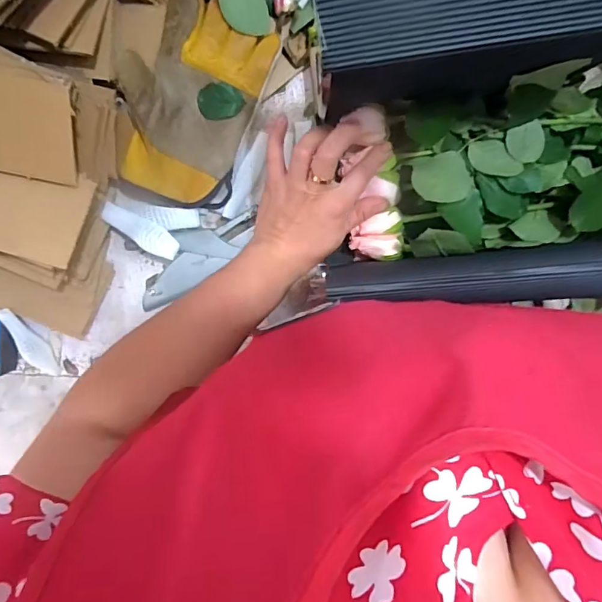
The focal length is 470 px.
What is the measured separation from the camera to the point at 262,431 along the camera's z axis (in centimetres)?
17.0

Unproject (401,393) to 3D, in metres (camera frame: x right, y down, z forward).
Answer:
(0.034, 0.031, 0.162)

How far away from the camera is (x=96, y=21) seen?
1.328 ft

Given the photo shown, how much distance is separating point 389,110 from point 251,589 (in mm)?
386

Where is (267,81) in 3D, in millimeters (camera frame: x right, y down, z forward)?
(-32, -209, 442)

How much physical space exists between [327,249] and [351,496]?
287 millimetres

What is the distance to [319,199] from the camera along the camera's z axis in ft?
1.287

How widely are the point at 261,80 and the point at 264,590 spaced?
421 mm

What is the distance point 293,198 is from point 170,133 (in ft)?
0.483

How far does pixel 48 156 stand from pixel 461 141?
0.354m

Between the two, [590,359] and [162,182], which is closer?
[590,359]

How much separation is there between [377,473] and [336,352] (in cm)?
5.3

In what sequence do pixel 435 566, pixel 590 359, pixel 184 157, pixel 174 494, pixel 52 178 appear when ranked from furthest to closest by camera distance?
pixel 184 157
pixel 52 178
pixel 590 359
pixel 174 494
pixel 435 566

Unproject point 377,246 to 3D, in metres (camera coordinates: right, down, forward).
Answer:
(0.068, -0.049, 0.425)

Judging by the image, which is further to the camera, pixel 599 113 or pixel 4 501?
pixel 599 113

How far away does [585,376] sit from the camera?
0.174m

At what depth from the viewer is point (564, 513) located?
0.146 metres

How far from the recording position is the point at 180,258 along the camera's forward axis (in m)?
0.475

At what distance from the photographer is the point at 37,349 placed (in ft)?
1.660

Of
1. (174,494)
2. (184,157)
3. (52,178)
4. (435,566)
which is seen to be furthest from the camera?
(184,157)

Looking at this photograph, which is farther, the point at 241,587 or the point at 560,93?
the point at 560,93

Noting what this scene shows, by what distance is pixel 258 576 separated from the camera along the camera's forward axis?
0.444 feet

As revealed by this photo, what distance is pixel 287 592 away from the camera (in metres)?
0.131
